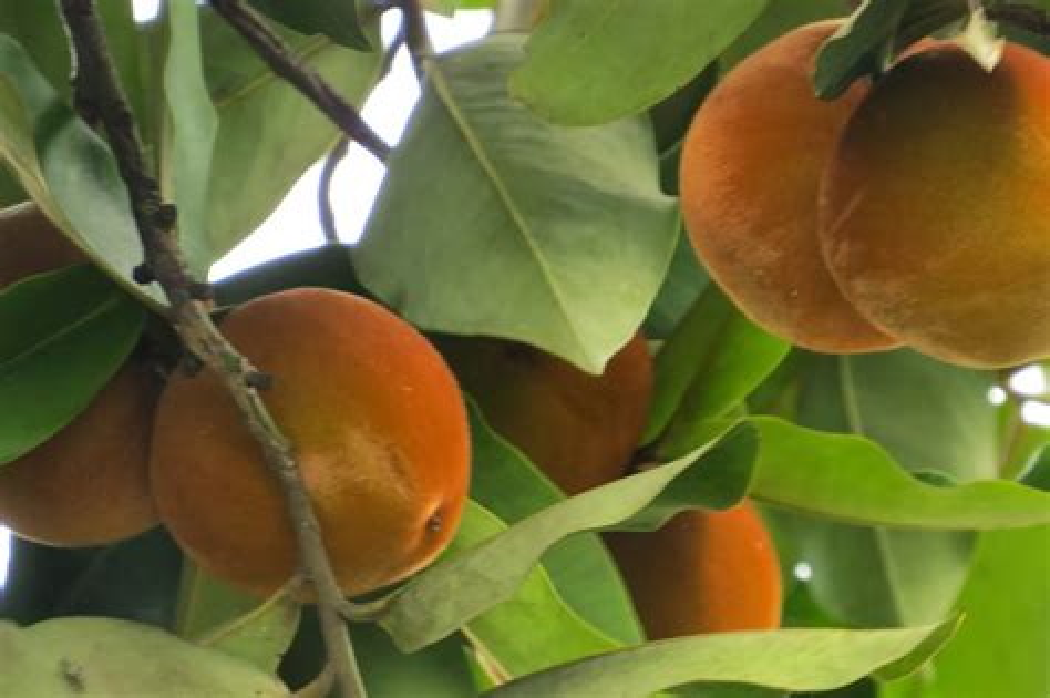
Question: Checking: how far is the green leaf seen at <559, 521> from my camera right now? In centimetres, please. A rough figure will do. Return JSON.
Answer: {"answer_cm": 87}

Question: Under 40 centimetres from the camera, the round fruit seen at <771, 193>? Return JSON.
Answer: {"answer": false}

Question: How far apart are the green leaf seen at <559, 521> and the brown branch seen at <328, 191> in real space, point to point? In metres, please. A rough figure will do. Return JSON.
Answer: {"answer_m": 0.34}

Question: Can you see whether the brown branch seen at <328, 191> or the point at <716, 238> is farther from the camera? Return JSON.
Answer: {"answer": "brown branch seen at <328, 191>"}

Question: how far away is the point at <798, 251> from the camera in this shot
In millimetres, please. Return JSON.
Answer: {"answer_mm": 914}

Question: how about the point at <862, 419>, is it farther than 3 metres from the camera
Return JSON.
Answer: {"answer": false}

